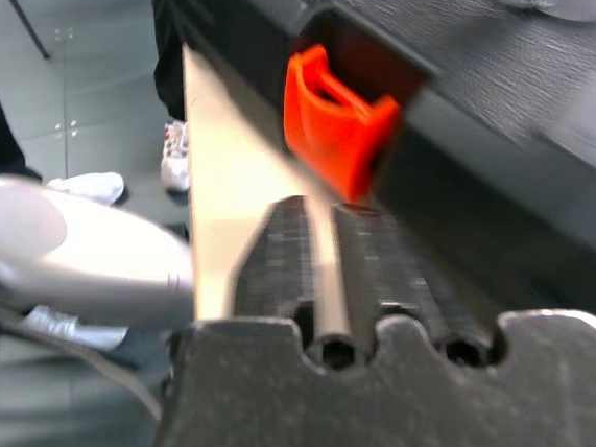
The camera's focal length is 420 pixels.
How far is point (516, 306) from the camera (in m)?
0.087
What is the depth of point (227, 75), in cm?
15.7
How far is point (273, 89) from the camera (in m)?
0.127
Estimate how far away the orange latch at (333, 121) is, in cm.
11.5
